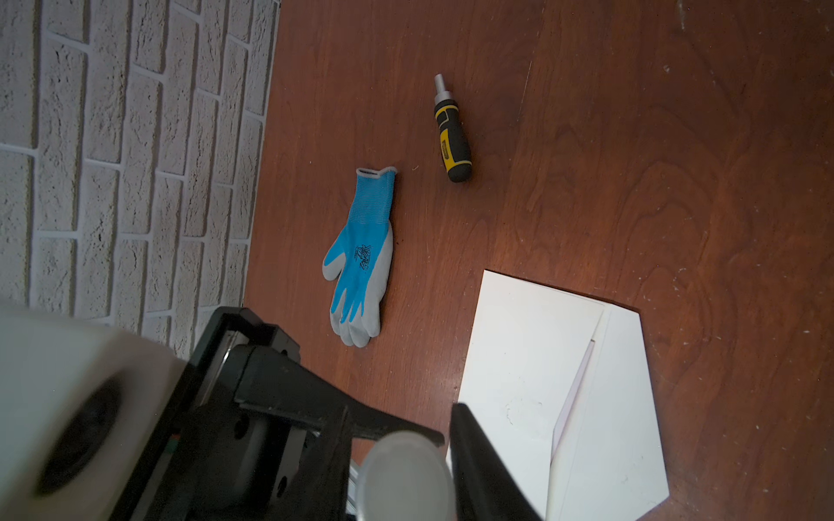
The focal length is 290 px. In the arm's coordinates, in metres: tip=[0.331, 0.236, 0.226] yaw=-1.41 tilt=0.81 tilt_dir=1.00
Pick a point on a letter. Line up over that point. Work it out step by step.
Letter: at (574, 389)
Spot straight below the gripper: (543, 320)
Offset right in the picture ~ 0.023 m
Offset up in the picture ~ -0.052 m
Picture right, in the arm's axes = (cos(yaw), sin(yaw)) = (cos(-1.41), sin(-1.41)) = (0.160, -0.987)
Picture up, in the arm's axes = (-sin(yaw), cos(yaw)) = (0.987, 0.160)
Move = offset right * picture right + offset up * picture up = 0.023 * (0.160, -0.987) + (-0.052) * (0.987, 0.160) = (-0.048, -0.031) m
New position = tip + move = (0.331, 0.236) + (-0.048, -0.031) = (0.283, 0.205) m
Length of the move = sqrt((-0.048)**2 + (-0.031)**2) = 0.057 m
Lined up before moving (within 0.02 m)? 0.057 >= 0.02, so no
